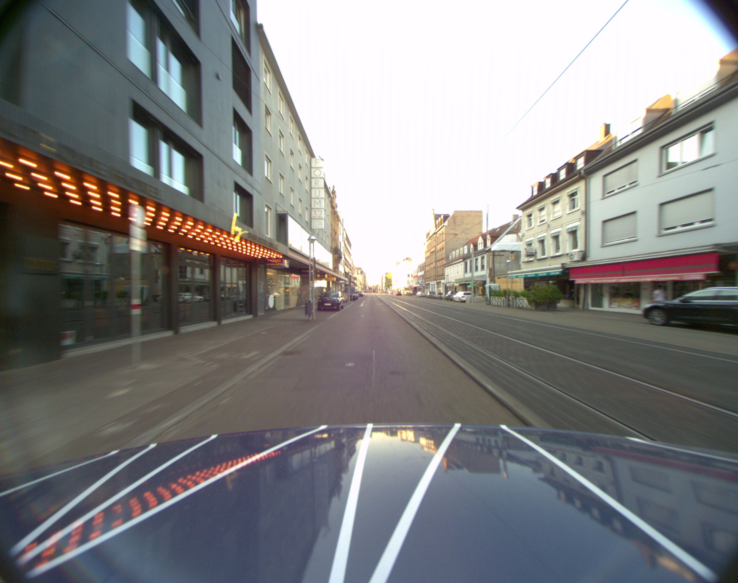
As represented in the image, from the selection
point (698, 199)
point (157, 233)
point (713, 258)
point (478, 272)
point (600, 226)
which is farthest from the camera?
point (478, 272)

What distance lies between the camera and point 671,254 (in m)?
12.8

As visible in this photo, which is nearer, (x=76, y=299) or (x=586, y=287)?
(x=76, y=299)

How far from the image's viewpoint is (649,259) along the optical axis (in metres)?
13.9

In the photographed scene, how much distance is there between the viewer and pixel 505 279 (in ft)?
105

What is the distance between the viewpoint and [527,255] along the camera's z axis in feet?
84.7

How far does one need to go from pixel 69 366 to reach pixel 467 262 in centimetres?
4606

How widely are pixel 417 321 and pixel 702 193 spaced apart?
15582mm

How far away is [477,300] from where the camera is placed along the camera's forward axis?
109 feet

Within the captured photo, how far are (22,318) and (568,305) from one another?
1152 inches

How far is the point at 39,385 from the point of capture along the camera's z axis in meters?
4.49

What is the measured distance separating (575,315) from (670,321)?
18.7 feet

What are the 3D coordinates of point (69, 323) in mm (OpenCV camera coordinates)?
(-7031, 686, 6059)

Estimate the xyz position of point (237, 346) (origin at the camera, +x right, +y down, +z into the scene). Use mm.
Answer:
(-3990, 1572, 7786)

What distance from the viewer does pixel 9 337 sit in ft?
15.4

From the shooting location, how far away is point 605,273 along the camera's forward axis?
1658cm

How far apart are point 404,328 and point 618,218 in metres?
17.7

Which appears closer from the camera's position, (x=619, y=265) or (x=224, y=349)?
(x=224, y=349)

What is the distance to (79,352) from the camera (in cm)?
594

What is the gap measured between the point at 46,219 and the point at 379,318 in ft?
40.2

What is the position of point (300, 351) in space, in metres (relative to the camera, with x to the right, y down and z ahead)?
(-2.00, 1.64, 7.43)

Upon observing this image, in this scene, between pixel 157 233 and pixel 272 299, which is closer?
pixel 157 233

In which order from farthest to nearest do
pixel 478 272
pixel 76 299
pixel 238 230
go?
pixel 478 272, pixel 238 230, pixel 76 299
